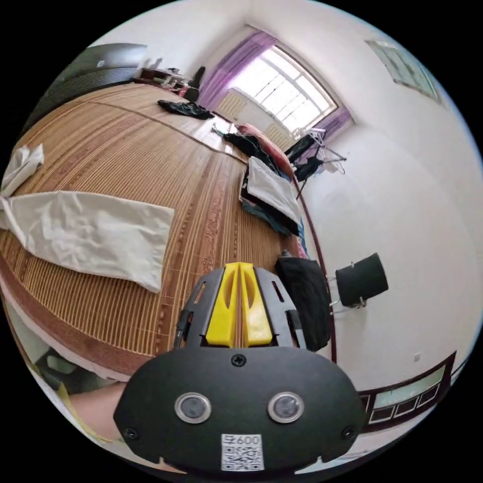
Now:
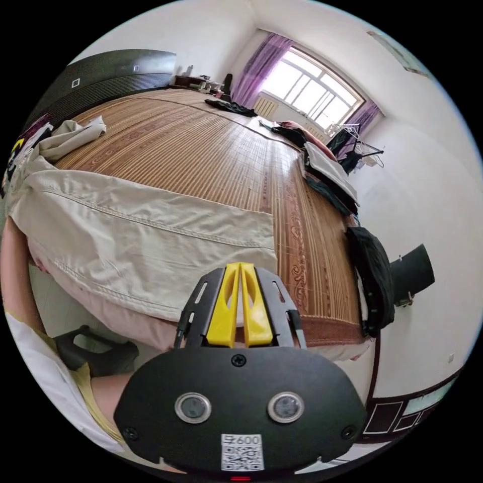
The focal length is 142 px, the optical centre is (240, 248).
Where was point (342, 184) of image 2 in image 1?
[283, 206]
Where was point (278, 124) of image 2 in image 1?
[236, 127]
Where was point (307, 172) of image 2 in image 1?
[242, 195]
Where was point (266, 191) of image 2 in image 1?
[183, 232]
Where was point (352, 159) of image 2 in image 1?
[313, 164]
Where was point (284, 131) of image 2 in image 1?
[236, 139]
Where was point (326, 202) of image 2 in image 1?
[262, 226]
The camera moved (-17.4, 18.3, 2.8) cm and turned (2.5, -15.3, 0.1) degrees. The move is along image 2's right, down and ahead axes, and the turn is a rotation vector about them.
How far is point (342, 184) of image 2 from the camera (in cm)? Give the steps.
Same point in image 1: (283, 206)
Lens distortion: too large to triangulate
Depth ≈ 71.3 cm
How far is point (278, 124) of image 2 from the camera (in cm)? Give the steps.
Same point in image 1: (236, 127)
Lens distortion: too large to triangulate
Depth ≈ 143.8 cm
